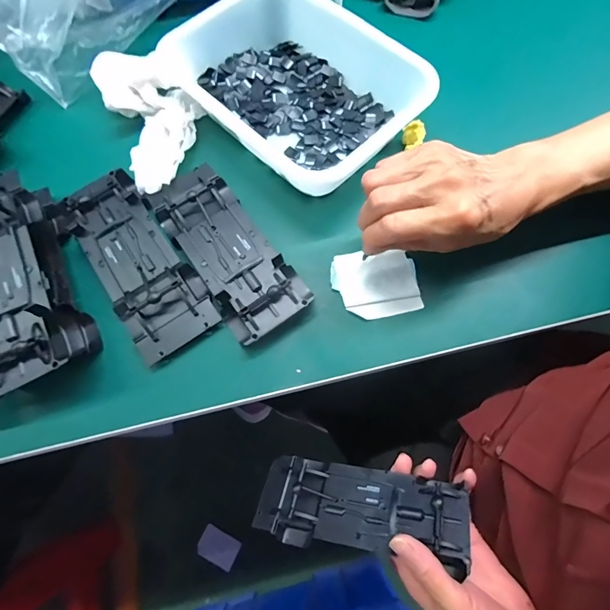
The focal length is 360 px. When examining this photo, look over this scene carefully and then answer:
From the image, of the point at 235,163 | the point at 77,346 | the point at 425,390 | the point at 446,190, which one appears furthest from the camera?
the point at 425,390

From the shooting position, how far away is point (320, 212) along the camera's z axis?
1.199 ft

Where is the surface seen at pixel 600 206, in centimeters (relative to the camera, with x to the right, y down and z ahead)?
(28.7, -9.6, 35.0)

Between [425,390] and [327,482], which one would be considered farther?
[425,390]

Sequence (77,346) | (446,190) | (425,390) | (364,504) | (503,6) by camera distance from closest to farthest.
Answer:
(446,190) < (77,346) < (364,504) < (425,390) < (503,6)

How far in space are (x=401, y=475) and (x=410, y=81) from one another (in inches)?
15.14

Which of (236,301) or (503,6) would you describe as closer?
(236,301)

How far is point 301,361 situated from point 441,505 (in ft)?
0.547

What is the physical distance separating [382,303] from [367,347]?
0.143ft

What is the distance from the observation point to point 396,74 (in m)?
0.368

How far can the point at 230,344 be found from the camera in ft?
1.057

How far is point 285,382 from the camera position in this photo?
310 millimetres

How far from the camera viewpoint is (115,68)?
39.3 centimetres

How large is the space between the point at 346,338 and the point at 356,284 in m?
0.053

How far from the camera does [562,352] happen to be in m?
0.411

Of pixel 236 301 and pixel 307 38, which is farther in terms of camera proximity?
pixel 307 38

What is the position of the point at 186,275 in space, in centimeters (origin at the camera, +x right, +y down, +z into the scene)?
(-11.2, -2.7, 34.0)

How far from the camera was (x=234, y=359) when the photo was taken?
12.51 inches

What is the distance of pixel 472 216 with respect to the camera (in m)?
0.248

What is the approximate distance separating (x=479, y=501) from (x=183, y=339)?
1.035 feet

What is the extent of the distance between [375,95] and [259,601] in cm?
95.7

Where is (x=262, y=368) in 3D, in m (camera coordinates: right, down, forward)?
(-0.037, 0.055, 0.314)

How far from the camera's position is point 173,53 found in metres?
0.357
